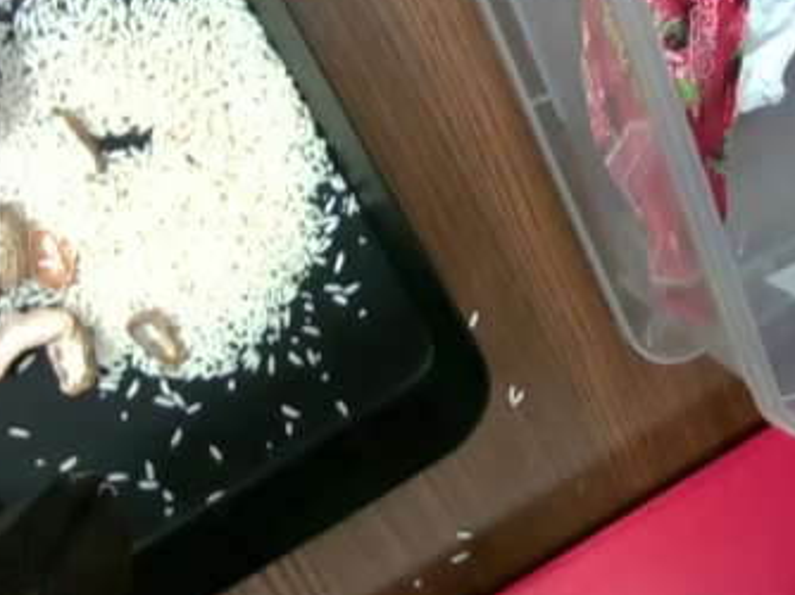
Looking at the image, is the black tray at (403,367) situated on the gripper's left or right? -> The lateral correction needed for the black tray is to the left.
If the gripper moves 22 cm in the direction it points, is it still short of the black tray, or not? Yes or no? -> no
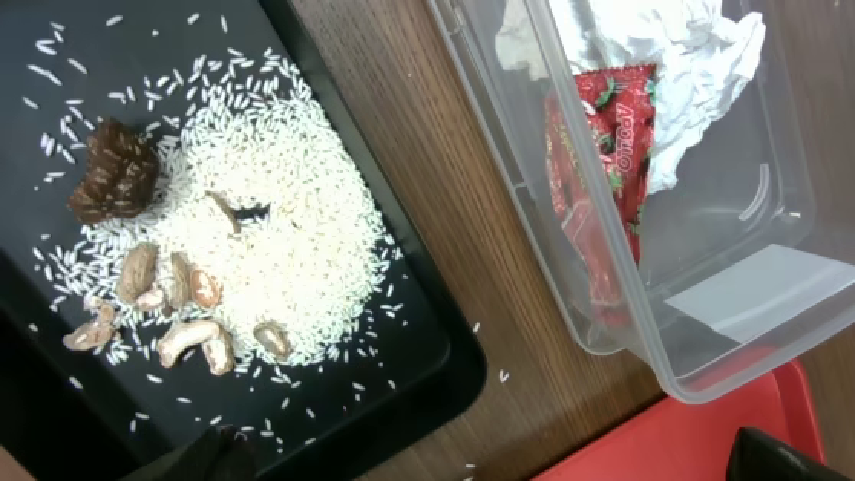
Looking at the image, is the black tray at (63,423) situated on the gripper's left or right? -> The lateral correction needed for the black tray is to the left.
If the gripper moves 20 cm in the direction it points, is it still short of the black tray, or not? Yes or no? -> no
